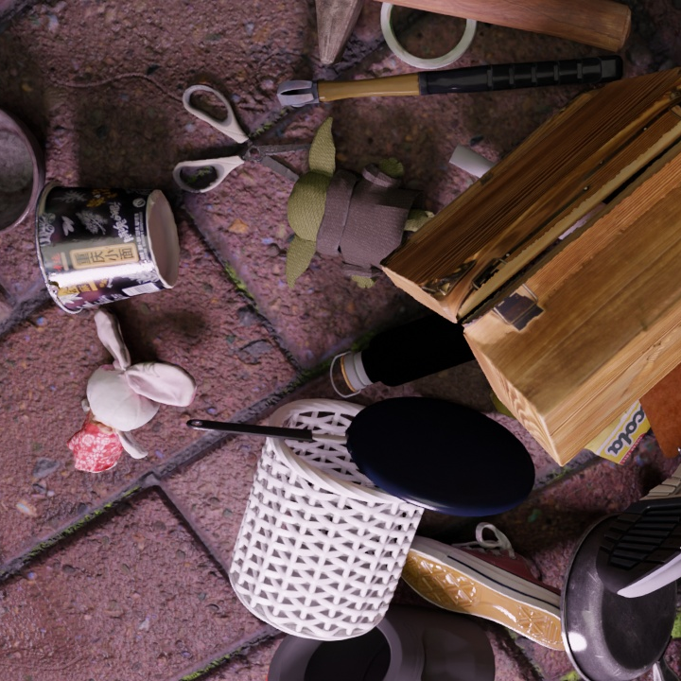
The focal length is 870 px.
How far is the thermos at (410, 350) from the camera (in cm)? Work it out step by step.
Opposite edges: (329, 377), (463, 333)
Actual size across the view: about 15.2 cm
Size in pixels = sqrt((463 - 329)^2 + (377 - 333)^2) = 141 px
Distance = focal length * actual size / size in pixels = 870 * 15.2 / 141 = 93.8 cm
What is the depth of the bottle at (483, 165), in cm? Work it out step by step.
Opposite edges: (450, 157), (579, 228)
Actual size across the view: about 15.0 cm
Size in pixels = sqrt((579 - 450)^2 + (228 - 157)^2) = 147 px
Distance = focal length * actual size / size in pixels = 870 * 15.0 / 147 = 88.8 cm
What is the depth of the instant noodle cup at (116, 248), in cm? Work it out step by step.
Opposite edges: (35, 245), (179, 245)
Actual size across the view: about 15.2 cm
Size in pixels = 179 - 35 = 144 px
Distance = focal length * actual size / size in pixels = 870 * 15.2 / 144 = 91.8 cm
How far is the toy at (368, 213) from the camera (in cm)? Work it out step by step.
Opposite edges: (330, 117), (368, 287)
Actual size across the view: about 18.0 cm
Size in pixels = sqrt((368 - 330)^2 + (287 - 117)^2) = 174 px
Distance = focal length * actual size / size in pixels = 870 * 18.0 / 174 = 90.0 cm
